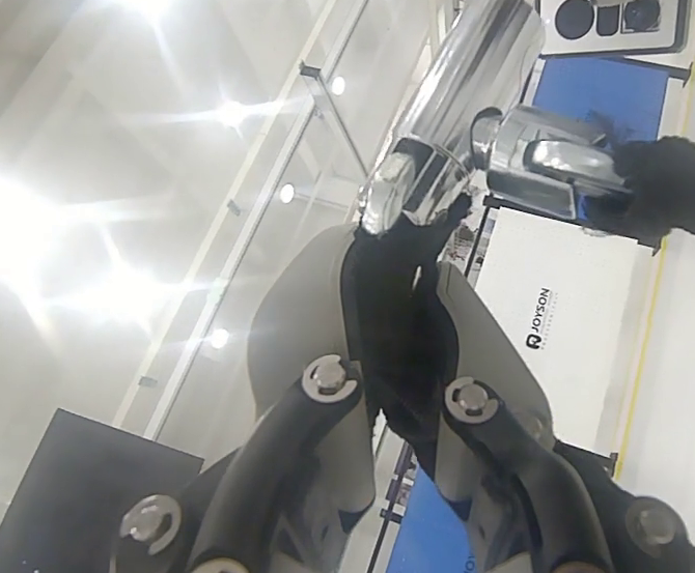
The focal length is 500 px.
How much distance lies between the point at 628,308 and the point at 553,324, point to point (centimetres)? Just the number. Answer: 49.6
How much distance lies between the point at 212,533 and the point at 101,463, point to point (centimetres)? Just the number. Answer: 358.5
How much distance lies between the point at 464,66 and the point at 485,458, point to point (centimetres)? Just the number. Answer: 8.8
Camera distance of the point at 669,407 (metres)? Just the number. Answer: 2.223
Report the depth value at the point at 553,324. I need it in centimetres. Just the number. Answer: 305.4
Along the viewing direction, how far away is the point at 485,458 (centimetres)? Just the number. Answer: 8.2
